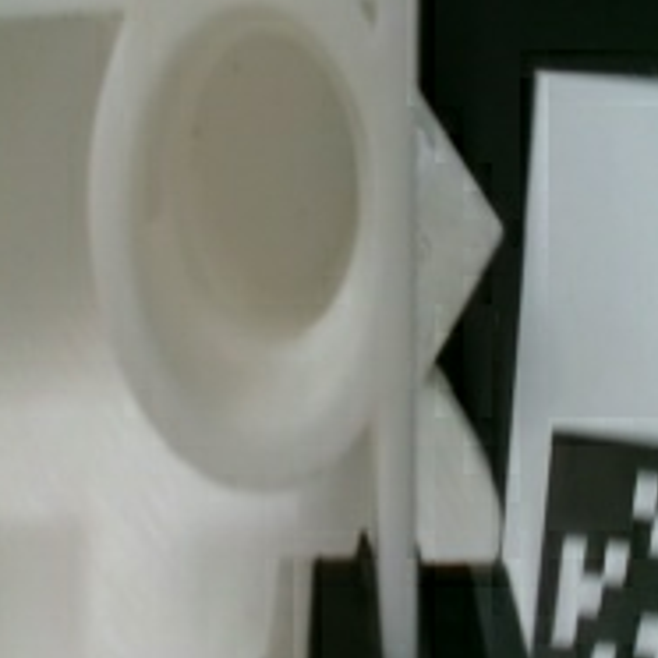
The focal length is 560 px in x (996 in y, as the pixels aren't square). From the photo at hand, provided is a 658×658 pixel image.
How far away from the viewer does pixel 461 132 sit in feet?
0.459

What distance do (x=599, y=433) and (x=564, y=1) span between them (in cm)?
6.6

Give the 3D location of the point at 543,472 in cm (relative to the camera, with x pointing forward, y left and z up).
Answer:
(15.4, -5.9, -2.2)

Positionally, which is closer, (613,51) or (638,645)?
(613,51)

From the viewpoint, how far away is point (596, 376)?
0.148m

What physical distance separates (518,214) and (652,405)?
0.159 ft

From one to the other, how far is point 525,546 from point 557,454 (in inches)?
0.69

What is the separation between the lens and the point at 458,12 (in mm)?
135

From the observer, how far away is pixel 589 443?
0.497 feet

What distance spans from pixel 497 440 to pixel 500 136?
4.7 centimetres

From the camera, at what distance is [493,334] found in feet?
0.487

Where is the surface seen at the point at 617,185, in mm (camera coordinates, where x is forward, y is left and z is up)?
(140, -74, 21)

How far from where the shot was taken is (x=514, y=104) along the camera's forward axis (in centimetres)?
13.9

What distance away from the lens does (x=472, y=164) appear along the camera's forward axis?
0.141 meters

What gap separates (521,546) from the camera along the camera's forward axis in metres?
0.158

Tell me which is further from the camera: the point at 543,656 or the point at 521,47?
the point at 543,656

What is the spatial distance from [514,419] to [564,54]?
0.055 m

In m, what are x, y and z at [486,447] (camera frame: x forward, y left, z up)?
(0.153, -0.044, -0.018)

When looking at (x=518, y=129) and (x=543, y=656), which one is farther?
(x=543, y=656)

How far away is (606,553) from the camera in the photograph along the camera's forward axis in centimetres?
15.6
